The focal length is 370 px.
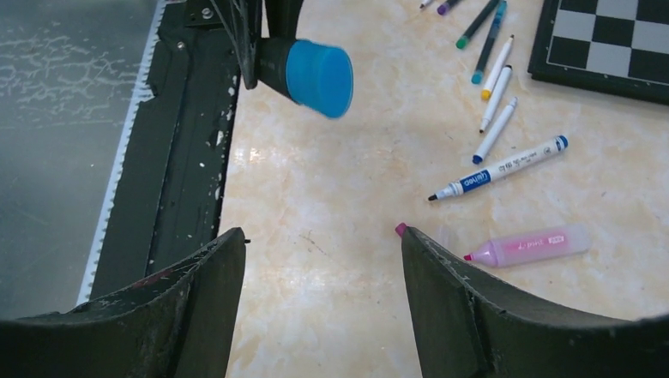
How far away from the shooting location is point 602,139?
350 millimetres

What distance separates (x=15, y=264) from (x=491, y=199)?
48.0 cm

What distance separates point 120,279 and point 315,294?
0.630 feet

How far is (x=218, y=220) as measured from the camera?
37.2 cm

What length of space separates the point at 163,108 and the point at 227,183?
130mm

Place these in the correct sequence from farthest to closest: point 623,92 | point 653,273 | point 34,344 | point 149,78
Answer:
point 149,78, point 623,92, point 653,273, point 34,344

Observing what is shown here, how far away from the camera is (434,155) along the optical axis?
367 mm

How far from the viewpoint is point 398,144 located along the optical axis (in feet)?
1.23

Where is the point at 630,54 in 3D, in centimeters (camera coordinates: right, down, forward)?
(28.7, -13.0, 35.5)

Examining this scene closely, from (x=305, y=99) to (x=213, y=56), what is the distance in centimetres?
35.7

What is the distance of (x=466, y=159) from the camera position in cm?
36.1

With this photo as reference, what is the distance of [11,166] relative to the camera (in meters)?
0.42

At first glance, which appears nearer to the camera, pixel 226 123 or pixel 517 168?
pixel 517 168

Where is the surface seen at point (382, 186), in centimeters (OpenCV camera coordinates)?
(4.6, -0.3, 36.2)

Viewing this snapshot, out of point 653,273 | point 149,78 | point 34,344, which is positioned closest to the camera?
point 34,344

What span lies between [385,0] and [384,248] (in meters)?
0.30

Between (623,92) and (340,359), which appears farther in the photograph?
(623,92)

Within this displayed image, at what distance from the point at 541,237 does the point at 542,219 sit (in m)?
0.03

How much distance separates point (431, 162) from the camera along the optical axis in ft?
1.20

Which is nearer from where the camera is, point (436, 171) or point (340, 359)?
point (340, 359)

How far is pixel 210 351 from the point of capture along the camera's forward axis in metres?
0.10

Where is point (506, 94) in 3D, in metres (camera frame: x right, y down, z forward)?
(0.177, -0.097, 0.381)

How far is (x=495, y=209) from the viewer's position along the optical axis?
1.114ft
